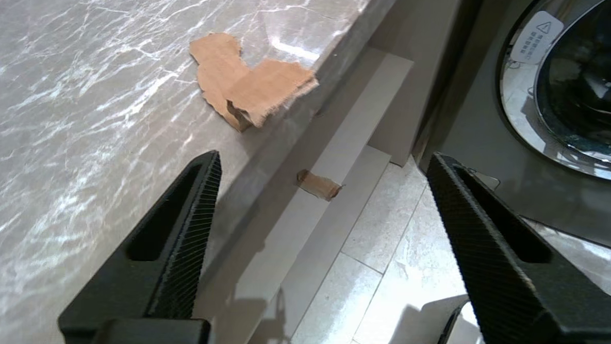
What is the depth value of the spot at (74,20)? Around 0.282 metres
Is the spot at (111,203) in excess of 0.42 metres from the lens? No
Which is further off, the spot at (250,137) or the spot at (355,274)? The spot at (355,274)
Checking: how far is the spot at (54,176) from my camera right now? Around 0.185 metres
